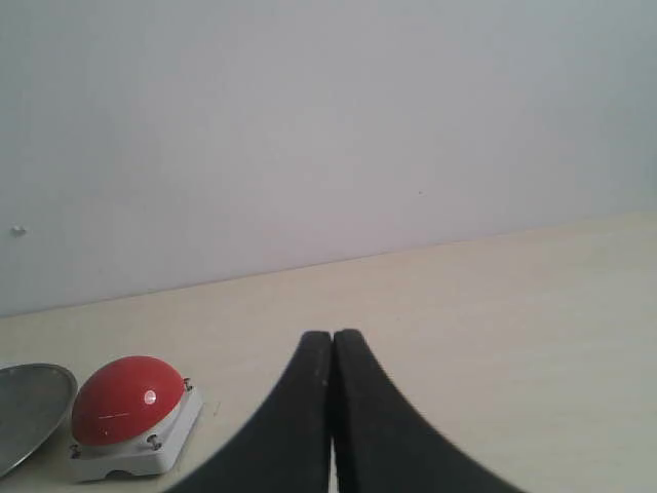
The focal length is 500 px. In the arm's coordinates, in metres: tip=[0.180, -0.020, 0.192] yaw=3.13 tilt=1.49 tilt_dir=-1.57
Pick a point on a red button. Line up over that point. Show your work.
Red button: at (126, 399)
Where the gripper would land: below the image
Offset right in the image ≈ -0.195 m
Offset up in the image ≈ 0.216 m
Image right, in the arm's axes = (cos(yaw), sin(yaw)) = (cos(3.13), sin(3.13)) = (-1.000, 0.012)
Image up, in the arm's axes = (-sin(yaw), cos(yaw)) = (-0.012, -1.000)
Move = offset right × image right + offset up × image up = -0.195 × (-1.000, 0.012) + 0.216 × (-0.012, -1.000) = (0.192, -0.218) m
Goal = tip + move = (0.180, -0.020) + (0.192, -0.218) = (0.372, -0.238) m
Length of the move = √(0.192² + (-0.218)²) = 0.290 m
Lined up before moving (within 0.02 m)? 0.290 ≥ 0.02, so no
